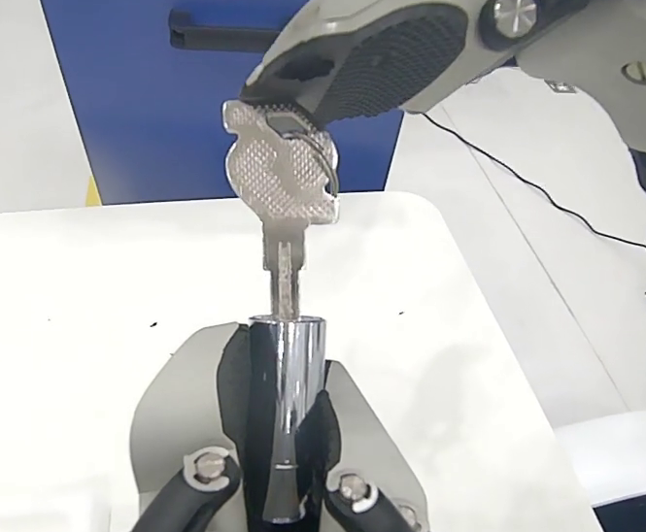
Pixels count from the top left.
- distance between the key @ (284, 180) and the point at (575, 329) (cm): 148
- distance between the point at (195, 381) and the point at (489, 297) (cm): 143
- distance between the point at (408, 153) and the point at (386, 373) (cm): 160
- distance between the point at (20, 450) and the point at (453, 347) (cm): 41
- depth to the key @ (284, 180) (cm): 12
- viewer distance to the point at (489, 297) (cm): 143
